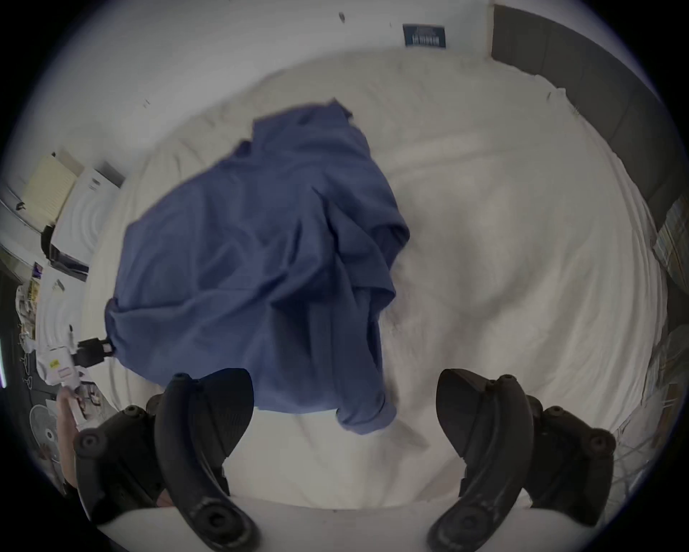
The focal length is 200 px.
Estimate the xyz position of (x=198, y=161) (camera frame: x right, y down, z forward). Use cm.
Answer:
(-31.1, -24.5, 31.9)

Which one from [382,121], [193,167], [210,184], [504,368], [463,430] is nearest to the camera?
[463,430]

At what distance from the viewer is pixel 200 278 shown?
0.221 metres

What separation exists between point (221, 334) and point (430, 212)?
0.841 ft

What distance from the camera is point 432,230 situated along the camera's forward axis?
0.589ft

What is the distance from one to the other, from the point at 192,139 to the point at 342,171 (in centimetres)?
55.1

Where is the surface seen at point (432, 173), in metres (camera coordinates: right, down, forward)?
(0.098, -0.115, 0.195)

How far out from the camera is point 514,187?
168mm

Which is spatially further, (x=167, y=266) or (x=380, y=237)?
(x=167, y=266)

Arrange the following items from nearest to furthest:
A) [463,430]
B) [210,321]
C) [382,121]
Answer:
1. [463,430]
2. [210,321]
3. [382,121]

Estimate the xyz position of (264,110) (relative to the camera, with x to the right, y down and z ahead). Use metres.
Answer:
(-0.176, -0.366, 0.331)

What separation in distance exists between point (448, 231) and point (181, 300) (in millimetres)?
337

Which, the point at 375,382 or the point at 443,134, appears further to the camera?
the point at 443,134

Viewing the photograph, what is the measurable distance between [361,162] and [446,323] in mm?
191

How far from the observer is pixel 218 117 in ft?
1.323

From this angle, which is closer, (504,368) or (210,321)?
(504,368)

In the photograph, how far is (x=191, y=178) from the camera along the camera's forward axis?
303 millimetres

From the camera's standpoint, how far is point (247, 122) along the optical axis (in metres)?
0.328

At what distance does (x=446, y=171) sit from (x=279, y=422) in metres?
0.318

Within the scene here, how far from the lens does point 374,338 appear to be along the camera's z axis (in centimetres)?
15.9

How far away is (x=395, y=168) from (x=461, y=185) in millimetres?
77

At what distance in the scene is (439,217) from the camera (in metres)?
0.181

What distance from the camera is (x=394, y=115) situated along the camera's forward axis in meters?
0.237
